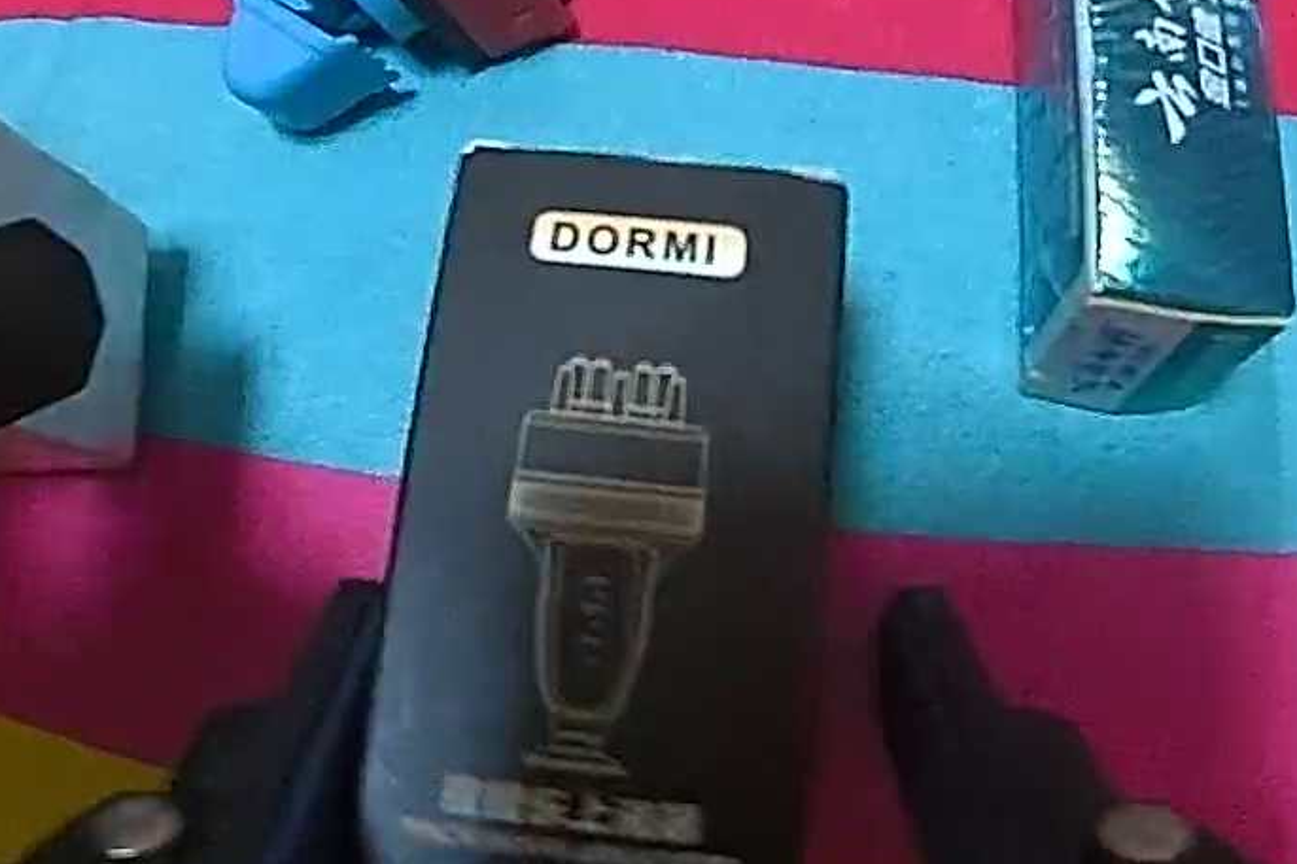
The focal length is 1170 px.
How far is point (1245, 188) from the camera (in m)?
0.115
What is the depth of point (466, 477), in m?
0.099
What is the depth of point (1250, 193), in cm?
11.5
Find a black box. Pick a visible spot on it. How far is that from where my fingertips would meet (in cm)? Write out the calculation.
Where the fingertips would meet: pixel (654, 624), depth ≈ 12.9 cm
Black box: pixel (588, 732), depth ≈ 8.9 cm
Ahead = object depth − fingertip depth = 8.9 − 12.9 = -4.0 cm
Right of the fingertips ≈ -0.6 cm
Down from the fingertips ≈ -0.2 cm
Distance = √(ahead² + right² + down²) = √((-4.0)² + (-0.6)² + (-0.2)²) = 4.0 cm
